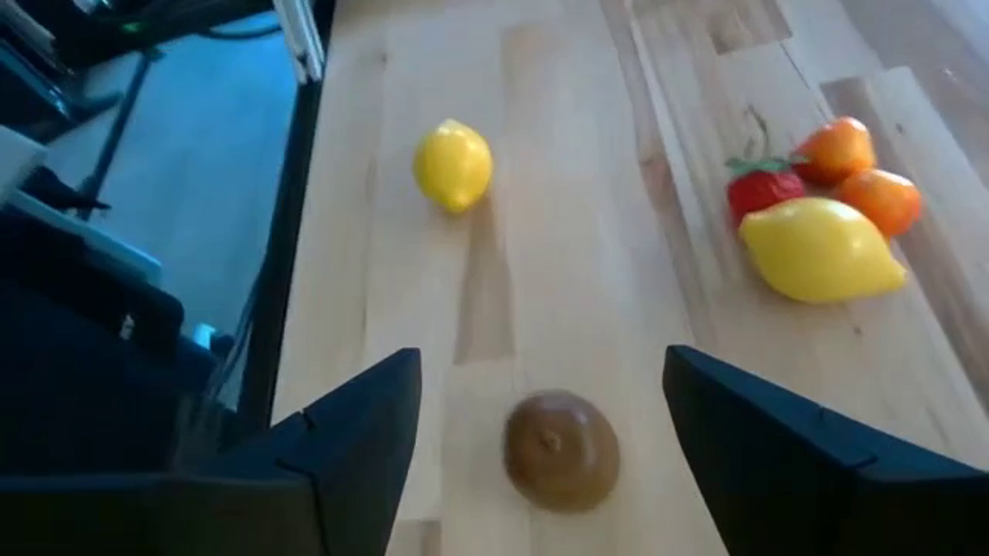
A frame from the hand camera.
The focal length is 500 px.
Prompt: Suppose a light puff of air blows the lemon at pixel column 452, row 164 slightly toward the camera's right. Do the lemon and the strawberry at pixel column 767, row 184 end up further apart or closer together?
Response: closer together

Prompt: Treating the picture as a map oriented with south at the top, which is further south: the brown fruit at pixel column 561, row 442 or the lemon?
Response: the lemon

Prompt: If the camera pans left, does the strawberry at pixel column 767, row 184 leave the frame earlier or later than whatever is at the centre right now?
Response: earlier

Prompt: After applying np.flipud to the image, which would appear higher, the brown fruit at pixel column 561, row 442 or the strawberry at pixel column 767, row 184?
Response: the brown fruit

